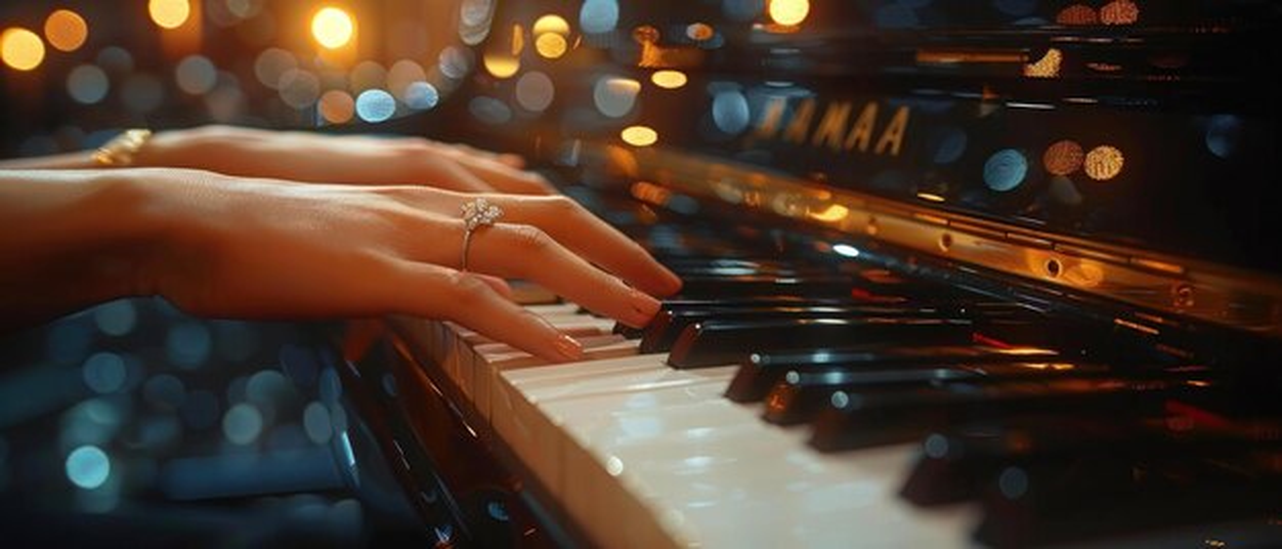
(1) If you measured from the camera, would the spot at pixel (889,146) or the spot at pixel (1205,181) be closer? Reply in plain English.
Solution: Between the spot at pixel (889,146) and the spot at pixel (1205,181), the one more in the foreground is the spot at pixel (1205,181).
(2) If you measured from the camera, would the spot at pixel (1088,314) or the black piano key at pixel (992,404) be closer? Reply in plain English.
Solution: Between the spot at pixel (1088,314) and the black piano key at pixel (992,404), the one more in the foreground is the black piano key at pixel (992,404).
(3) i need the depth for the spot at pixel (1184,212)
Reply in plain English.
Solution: Relative to the camera, the spot at pixel (1184,212) sits at a depth of 31.3 cm.
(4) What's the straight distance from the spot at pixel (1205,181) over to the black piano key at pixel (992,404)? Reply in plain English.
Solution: The black piano key at pixel (992,404) lies at a distance from the spot at pixel (1205,181) of about 8.6 cm.
